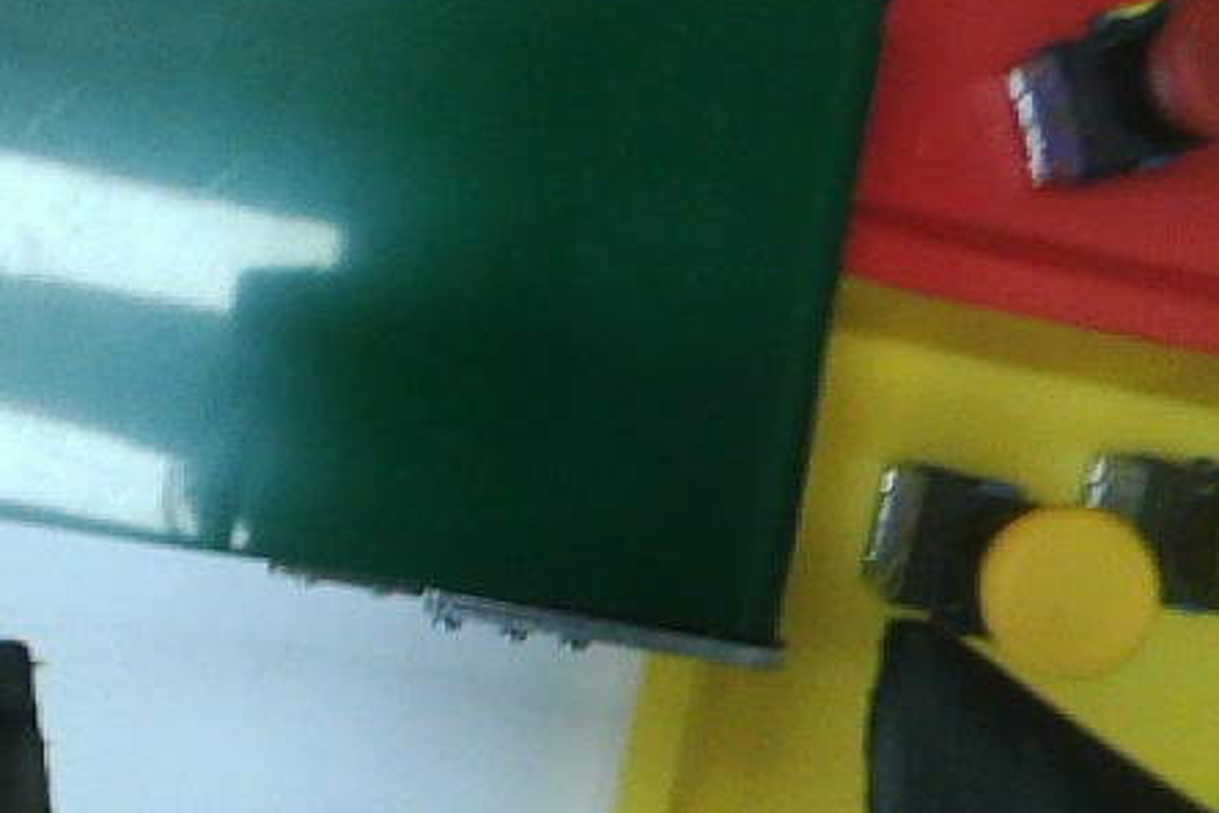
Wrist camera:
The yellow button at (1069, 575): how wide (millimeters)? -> About 37 millimeters
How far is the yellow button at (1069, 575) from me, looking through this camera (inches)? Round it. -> About 11 inches
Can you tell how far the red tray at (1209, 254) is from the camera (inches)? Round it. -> About 14 inches
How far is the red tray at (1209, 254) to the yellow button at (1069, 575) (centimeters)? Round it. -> About 13 centimeters
